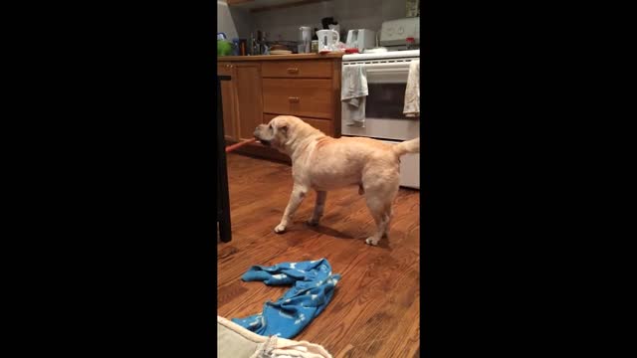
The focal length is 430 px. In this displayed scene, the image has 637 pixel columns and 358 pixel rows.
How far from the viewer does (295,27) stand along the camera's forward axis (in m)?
4.16

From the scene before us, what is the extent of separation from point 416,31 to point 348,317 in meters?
2.42

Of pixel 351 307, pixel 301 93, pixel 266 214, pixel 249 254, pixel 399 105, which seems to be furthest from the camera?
pixel 301 93

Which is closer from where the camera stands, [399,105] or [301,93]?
[399,105]

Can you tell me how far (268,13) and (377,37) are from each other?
143 centimetres

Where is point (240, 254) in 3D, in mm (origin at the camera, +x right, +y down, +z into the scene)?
(-319, 307, 1741)

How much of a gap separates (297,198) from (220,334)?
3.23 ft

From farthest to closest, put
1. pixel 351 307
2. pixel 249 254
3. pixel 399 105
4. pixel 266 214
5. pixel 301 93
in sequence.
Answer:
pixel 301 93 > pixel 399 105 > pixel 266 214 > pixel 249 254 > pixel 351 307

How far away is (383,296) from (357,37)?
254 cm

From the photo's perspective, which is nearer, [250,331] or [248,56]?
[250,331]

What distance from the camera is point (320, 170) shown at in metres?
1.92

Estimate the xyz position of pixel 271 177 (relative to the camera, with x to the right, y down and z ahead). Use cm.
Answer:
(-35, -1, 312)

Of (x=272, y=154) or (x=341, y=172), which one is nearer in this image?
(x=341, y=172)

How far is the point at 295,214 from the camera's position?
2.29 m

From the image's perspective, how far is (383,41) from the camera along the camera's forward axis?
3.29 m

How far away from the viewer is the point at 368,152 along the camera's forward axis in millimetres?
1793

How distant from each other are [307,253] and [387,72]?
55.7 inches

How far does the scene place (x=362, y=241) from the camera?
74.6 inches

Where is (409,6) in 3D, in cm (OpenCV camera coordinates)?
(69, -130, 322)

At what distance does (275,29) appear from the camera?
4.35m

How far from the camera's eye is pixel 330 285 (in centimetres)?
140

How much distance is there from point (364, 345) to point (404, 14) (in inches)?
114

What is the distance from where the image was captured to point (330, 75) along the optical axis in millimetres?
3047
